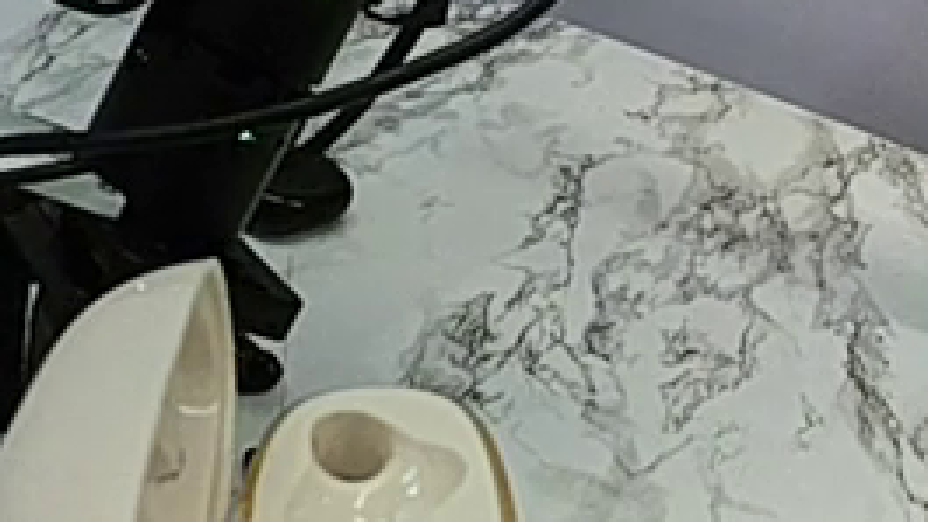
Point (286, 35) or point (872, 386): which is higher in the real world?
Point (286, 35)
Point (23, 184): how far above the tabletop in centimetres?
11.9 centimetres
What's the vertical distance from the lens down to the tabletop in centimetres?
30.6 centimetres
